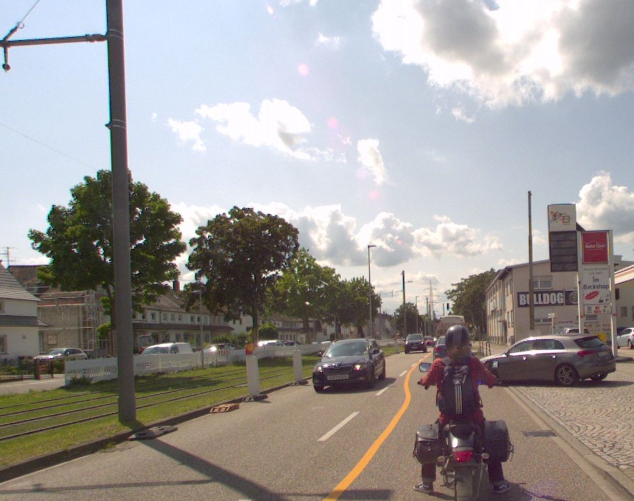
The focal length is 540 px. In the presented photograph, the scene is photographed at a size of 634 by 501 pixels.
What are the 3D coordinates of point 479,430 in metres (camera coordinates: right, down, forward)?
(1.40, 1.53, 4.34)

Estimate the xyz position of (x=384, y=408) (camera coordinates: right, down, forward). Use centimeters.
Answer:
(144, 330, 1115)

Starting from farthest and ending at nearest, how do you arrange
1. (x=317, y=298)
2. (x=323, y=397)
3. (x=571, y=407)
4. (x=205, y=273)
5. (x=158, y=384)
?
(x=317, y=298) → (x=205, y=273) → (x=158, y=384) → (x=323, y=397) → (x=571, y=407)

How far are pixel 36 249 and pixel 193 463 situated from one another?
22293mm

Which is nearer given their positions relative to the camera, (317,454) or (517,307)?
(317,454)

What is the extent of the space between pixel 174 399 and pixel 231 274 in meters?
25.1

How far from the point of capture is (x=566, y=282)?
150 ft

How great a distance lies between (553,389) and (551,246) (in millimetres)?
13188

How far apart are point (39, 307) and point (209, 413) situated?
45.8 m

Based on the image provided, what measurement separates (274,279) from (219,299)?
7.67 meters

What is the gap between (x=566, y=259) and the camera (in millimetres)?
23679

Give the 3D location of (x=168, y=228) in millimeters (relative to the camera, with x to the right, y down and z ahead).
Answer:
(-6637, -863, 28515)

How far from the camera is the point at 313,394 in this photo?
15.1 metres

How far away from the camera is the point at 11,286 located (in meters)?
49.5

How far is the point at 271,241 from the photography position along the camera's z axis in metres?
42.2

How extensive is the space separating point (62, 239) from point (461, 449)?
84.2ft

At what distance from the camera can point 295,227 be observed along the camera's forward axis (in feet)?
153

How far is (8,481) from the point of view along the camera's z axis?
7.42m

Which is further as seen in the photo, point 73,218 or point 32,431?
point 73,218

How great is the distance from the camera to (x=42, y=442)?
952 centimetres

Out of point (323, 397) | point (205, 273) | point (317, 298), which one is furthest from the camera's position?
point (317, 298)

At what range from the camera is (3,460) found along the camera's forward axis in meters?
8.12

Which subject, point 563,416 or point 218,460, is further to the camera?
point 563,416
